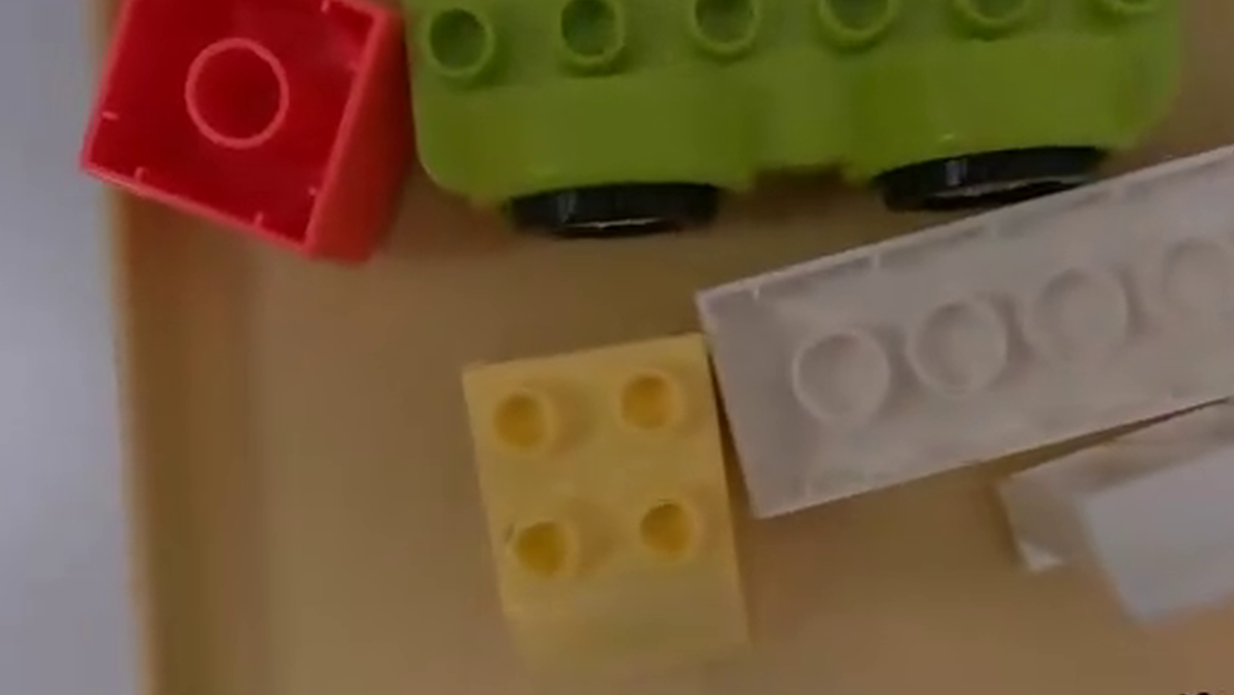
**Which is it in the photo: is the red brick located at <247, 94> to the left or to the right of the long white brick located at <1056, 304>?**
left

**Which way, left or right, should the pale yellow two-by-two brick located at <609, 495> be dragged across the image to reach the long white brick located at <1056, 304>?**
right

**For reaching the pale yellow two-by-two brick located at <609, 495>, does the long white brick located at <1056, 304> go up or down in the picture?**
down

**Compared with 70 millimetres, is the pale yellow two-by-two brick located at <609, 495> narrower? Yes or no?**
yes

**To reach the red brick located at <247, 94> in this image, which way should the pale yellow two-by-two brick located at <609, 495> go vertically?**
up

